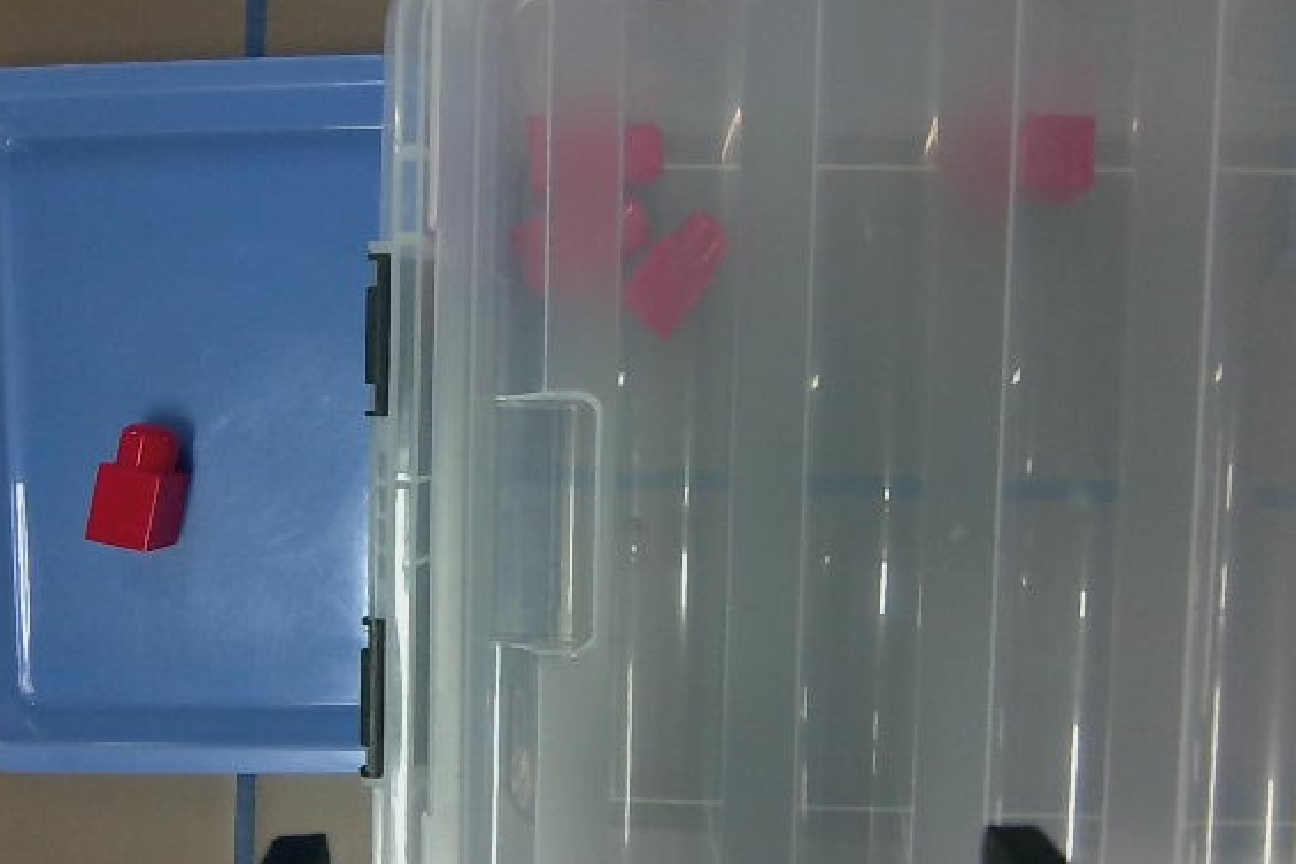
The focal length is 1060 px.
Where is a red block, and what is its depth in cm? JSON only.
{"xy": [139, 490], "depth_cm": 49.1}
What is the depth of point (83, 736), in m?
0.508
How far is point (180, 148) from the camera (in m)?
0.507
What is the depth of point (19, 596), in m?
0.526
